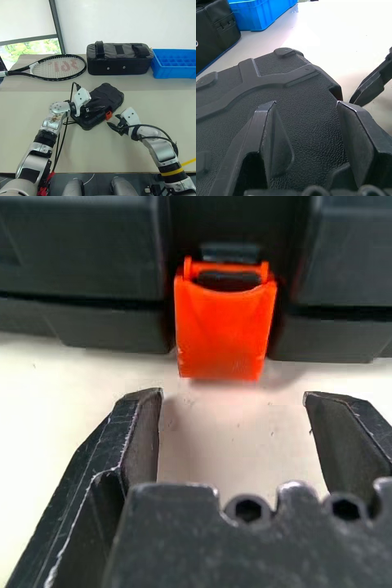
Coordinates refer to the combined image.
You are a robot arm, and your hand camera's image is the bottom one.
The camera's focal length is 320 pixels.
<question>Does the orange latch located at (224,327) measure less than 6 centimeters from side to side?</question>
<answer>yes</answer>
